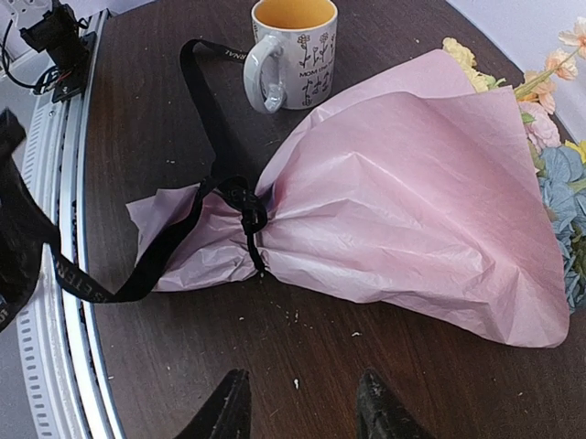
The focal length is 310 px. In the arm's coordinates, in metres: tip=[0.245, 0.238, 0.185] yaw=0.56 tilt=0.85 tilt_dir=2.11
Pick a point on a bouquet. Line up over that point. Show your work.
Bouquet: at (412, 201)
Where the gripper would land: (299, 365)
Offset right in the image ≈ 0.087 m
Offset up in the image ≈ 0.116 m
Image right, in the arm's axes = (cos(yaw), sin(yaw)) = (cos(0.56), sin(0.56)) = (0.847, 0.531)
Image up, in the arm's axes = (-sin(yaw), cos(yaw)) = (-0.531, 0.847)
Move = offset right × image right + offset up × image up = 0.087 × (0.847, 0.531) + 0.116 × (-0.531, 0.847) = (0.012, 0.144) m
Target = tip + move = (0.245, 0.238) + (0.012, 0.144) = (0.257, 0.382) m
Length of the move = √(0.012² + 0.144²) = 0.144 m
Lined up before moving (within 0.02 m)? 0.144 ≥ 0.02, so no
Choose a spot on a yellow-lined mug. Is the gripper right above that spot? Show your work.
Yellow-lined mug: at (293, 54)
Where the gripper would land: (299, 365)
Offset right in the image ≈ -0.003 m
Offset up in the image ≈ 0.271 m
Image right, in the arm's axes = (cos(yaw), sin(yaw)) = (cos(0.56), sin(0.56)) = (0.847, 0.531)
Image up, in the arm's axes = (-sin(yaw), cos(yaw)) = (-0.531, 0.847)
Move = offset right × image right + offset up × image up = -0.003 × (0.847, 0.531) + 0.271 × (-0.531, 0.847) = (-0.146, 0.228) m
Target = tip + move = (0.245, 0.238) + (-0.146, 0.228) = (0.099, 0.466) m
Length of the move = √((-0.146)² + 0.228²) = 0.271 m
Lined up (within 0.02 m)? 0.271 ≥ 0.02, so no
